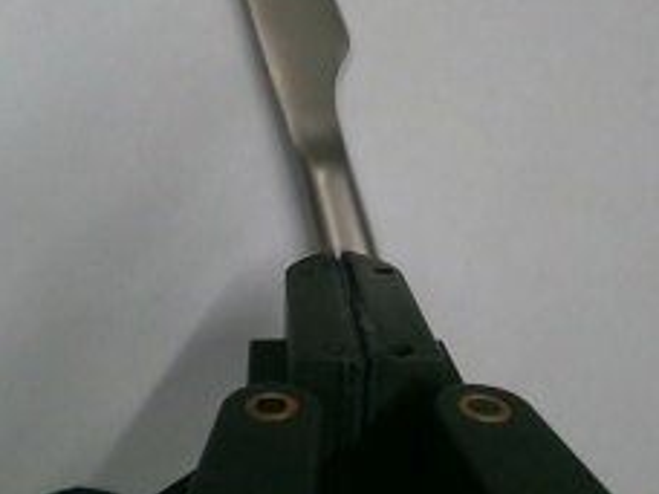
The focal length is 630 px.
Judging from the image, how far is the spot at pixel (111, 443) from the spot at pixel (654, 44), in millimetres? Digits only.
153
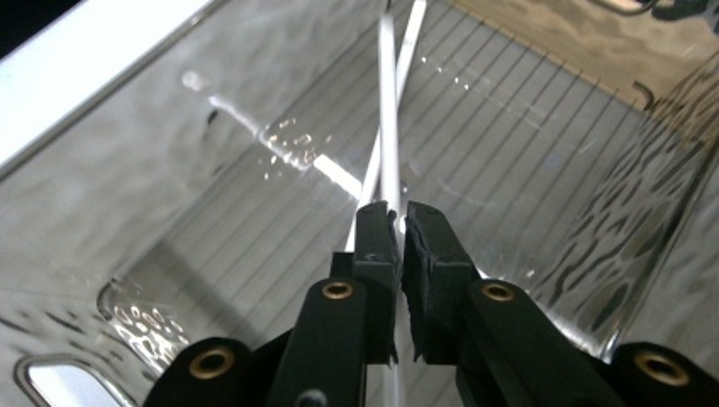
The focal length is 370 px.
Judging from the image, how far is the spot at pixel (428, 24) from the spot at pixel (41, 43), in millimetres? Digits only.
231
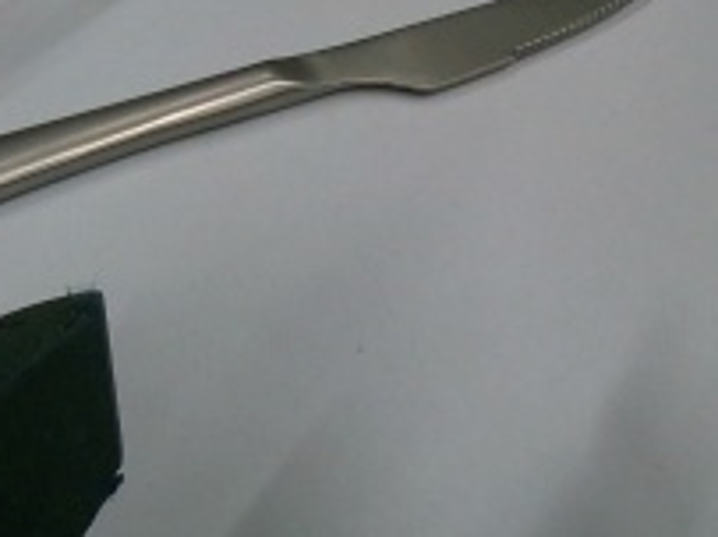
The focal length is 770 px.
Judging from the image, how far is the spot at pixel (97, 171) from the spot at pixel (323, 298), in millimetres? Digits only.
56
